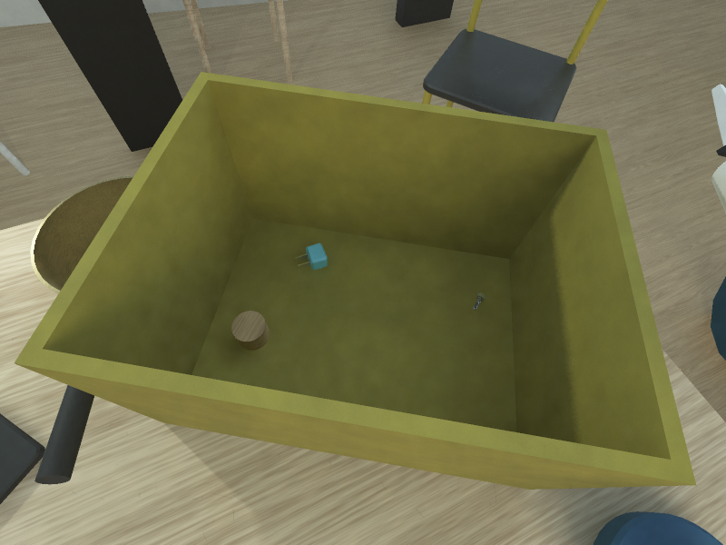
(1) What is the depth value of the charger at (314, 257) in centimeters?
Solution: 50.4 cm
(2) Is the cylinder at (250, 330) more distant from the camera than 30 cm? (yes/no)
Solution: Yes
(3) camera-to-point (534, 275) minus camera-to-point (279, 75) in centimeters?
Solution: -153.4 cm
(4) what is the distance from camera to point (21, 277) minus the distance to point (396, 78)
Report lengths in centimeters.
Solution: -152.0 cm
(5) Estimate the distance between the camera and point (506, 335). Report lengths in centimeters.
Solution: 48.4 cm
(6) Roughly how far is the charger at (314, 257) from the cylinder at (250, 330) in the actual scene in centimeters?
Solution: 12.6 cm
